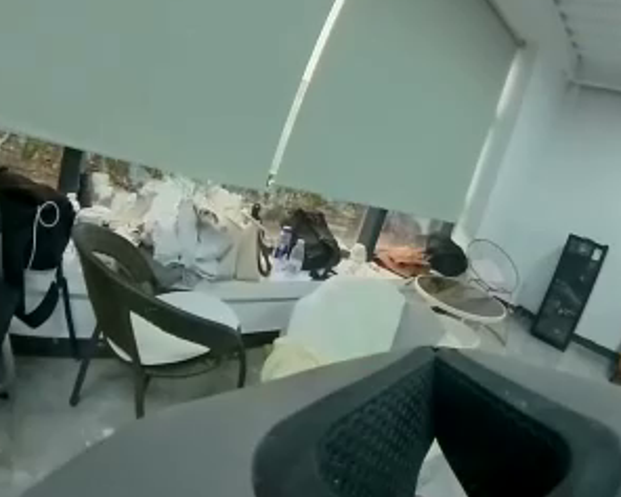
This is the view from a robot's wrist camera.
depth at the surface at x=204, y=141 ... 130 cm
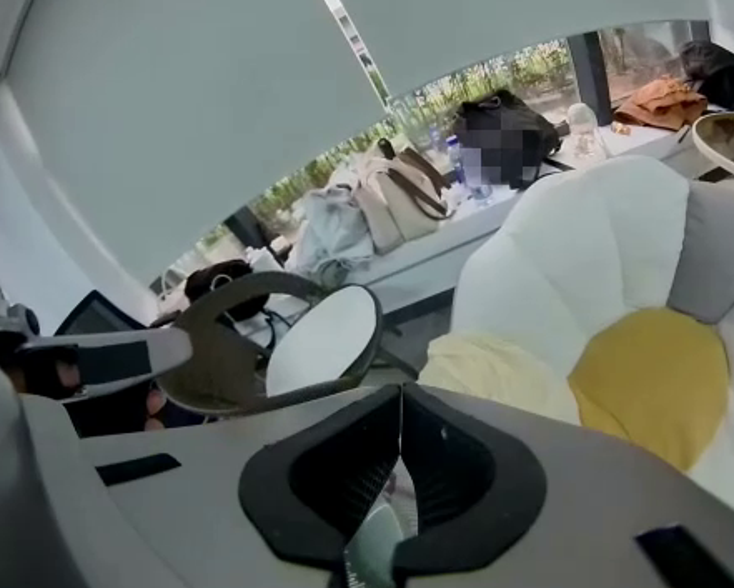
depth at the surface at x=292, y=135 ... 76 cm
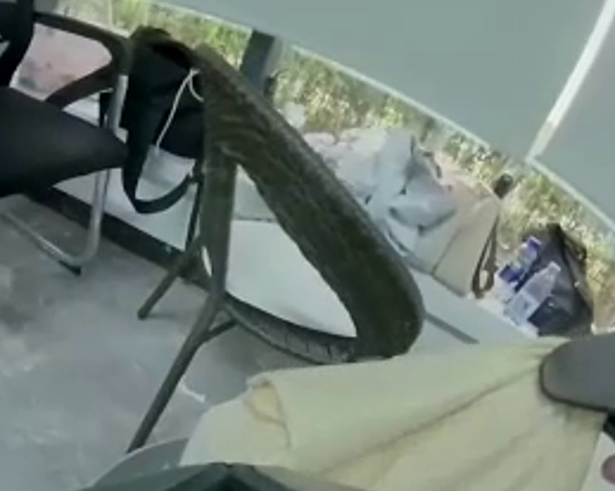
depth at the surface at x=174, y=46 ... 77 cm
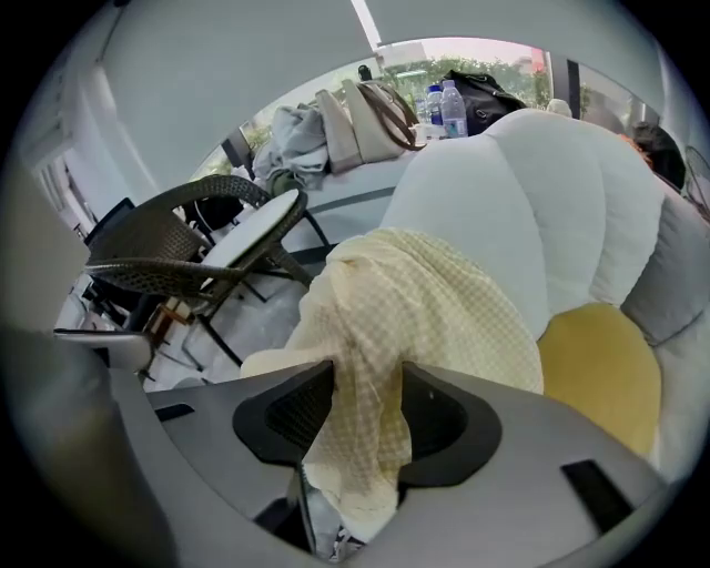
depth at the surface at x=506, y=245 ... 16 cm
